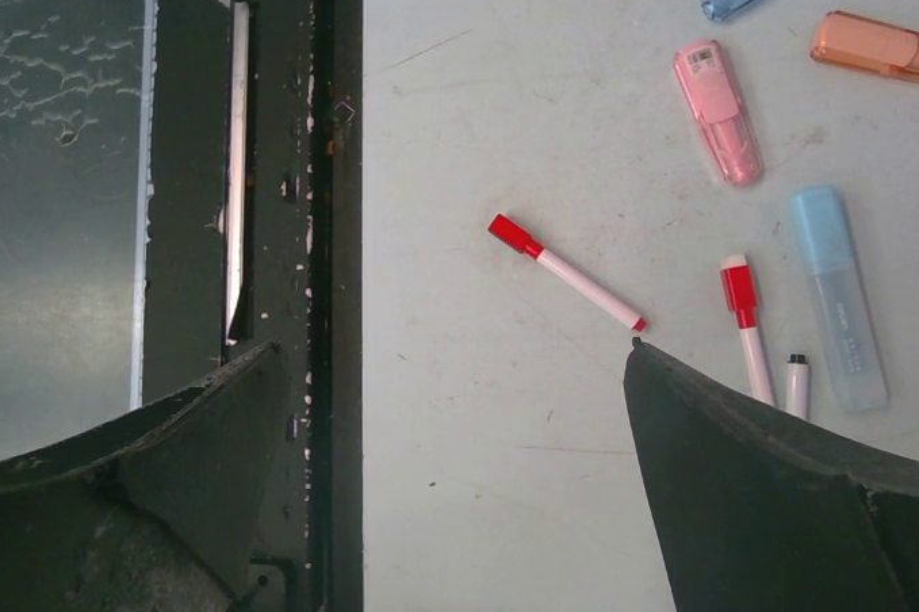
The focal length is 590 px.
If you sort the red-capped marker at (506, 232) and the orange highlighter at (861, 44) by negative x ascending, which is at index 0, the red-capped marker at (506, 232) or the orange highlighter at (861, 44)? the orange highlighter
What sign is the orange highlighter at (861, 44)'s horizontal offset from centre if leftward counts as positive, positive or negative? negative
